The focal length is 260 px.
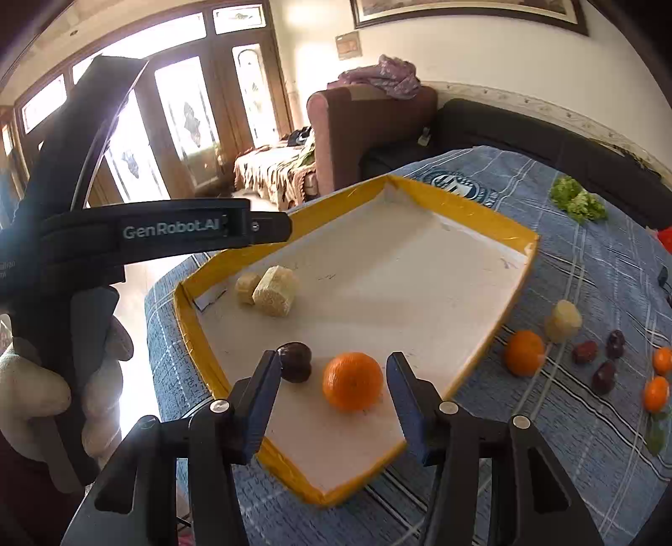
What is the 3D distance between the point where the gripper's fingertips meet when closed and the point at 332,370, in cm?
2.5

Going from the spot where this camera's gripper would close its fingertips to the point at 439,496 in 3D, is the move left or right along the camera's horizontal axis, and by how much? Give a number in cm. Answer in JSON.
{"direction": "right", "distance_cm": 2.5}

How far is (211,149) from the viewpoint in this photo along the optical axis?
2374mm

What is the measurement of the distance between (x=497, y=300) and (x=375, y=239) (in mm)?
150

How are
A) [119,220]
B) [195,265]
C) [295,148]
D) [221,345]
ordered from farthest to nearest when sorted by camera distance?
[295,148]
[195,265]
[221,345]
[119,220]

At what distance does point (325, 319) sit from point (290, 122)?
3385 mm

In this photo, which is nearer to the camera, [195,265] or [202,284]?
[202,284]

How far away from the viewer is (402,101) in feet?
3.833

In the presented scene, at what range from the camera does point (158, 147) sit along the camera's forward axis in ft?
6.360

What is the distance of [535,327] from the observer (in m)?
0.179

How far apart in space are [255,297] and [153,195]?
2929 mm

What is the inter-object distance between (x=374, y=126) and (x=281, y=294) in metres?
1.378

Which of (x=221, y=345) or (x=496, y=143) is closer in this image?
(x=221, y=345)

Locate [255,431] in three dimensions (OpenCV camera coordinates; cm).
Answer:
(-2.5, 4.6, 7.3)

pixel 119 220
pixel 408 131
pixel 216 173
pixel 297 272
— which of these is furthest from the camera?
pixel 216 173

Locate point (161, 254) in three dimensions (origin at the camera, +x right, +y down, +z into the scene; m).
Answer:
(-0.053, -0.011, 0.067)

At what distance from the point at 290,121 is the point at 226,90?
0.960 m

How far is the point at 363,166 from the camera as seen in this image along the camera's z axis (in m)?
1.330

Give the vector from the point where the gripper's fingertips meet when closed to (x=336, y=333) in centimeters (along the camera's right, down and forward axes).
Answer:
(0.2, -0.2, 7.5)

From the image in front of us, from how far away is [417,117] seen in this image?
1282 mm

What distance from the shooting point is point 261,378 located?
90mm

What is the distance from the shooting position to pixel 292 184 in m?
1.658

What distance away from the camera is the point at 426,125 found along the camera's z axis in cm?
135.3

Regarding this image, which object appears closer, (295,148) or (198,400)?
(198,400)

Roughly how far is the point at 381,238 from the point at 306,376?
0.604 ft

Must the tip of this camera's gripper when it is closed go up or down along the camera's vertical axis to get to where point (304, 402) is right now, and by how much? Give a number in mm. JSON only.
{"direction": "down", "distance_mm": 40}

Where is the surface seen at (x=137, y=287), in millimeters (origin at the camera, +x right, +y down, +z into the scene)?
(-1563, -22, 1644)
